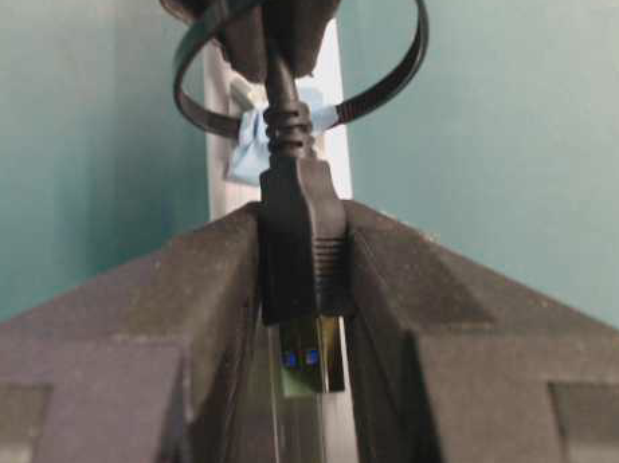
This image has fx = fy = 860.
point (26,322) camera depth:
84 mm.
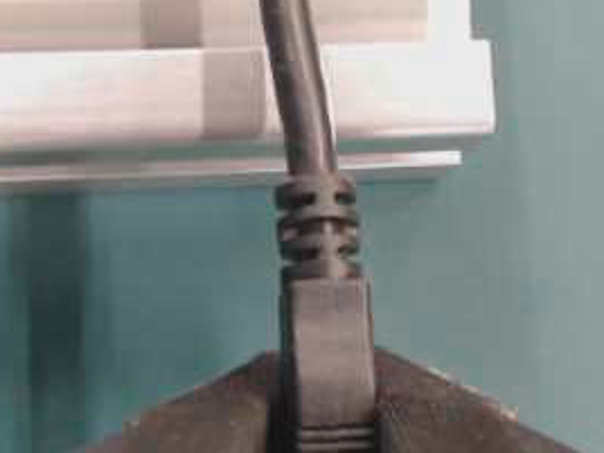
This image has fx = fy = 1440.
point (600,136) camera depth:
194 mm.
